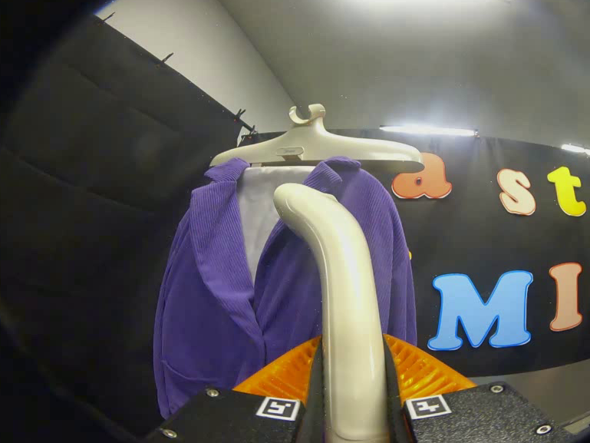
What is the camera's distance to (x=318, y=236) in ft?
0.486

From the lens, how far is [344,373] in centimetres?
8.8

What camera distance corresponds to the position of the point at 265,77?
2.232 metres

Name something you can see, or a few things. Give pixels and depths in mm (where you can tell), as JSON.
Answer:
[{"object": "hanger", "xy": [314, 145]}, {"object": "garment steamer", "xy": [344, 279], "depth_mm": 125}, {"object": "soft purple corduroy jacket", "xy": [214, 285], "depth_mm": 275}]

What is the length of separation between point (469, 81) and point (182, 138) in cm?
254.6

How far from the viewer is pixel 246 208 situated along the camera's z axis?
36.0cm

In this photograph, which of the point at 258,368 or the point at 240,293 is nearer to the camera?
the point at 258,368

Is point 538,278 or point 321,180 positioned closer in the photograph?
point 321,180

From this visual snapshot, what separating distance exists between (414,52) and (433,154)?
1.684 meters

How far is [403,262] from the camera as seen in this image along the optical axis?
266mm

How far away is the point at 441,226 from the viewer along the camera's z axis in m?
0.765

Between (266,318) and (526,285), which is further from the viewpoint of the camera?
(526,285)

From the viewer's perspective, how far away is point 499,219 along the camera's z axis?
0.674 m

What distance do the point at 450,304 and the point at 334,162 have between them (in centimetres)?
65.7

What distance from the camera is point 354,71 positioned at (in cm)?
214.8

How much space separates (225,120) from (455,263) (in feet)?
4.276

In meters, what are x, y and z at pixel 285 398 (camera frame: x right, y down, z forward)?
(-0.009, 0.074, 0.071)

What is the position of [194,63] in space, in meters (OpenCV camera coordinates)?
(-0.782, -1.219, 1.298)
